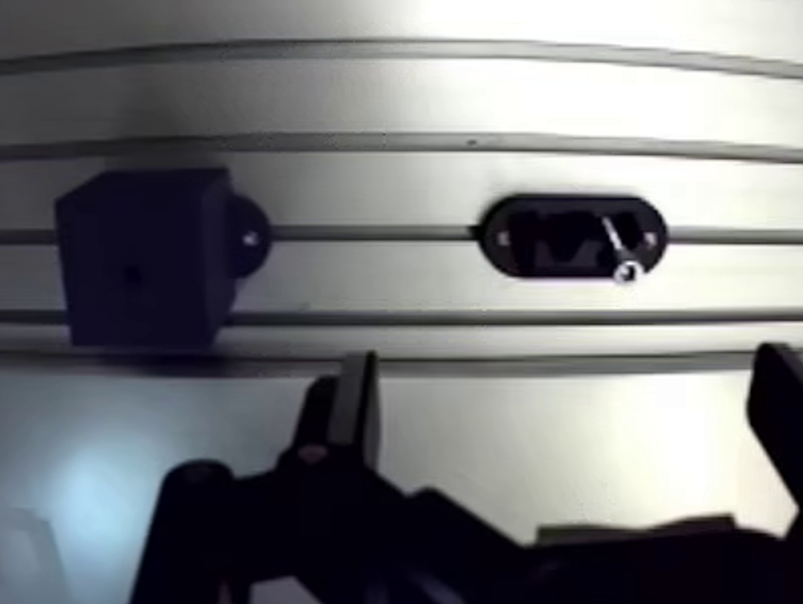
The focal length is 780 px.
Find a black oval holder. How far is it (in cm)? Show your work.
Pixel: (574, 239)
Opposite edges: (472, 232), (670, 240)
Span in the image = √((670 − 472)² + (240 − 232)²) = 198 px
Actual span ≈ 11.0 cm
Distance = focal length × actual span ÷ span in the image = 780 × 11.0 ÷ 198 = 43.3 cm
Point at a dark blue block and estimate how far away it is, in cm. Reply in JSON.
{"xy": [142, 255], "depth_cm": 34.4}
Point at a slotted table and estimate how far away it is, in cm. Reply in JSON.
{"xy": [386, 71], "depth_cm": 39.1}
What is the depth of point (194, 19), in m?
0.38
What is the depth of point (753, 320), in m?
0.45
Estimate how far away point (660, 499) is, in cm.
47.1
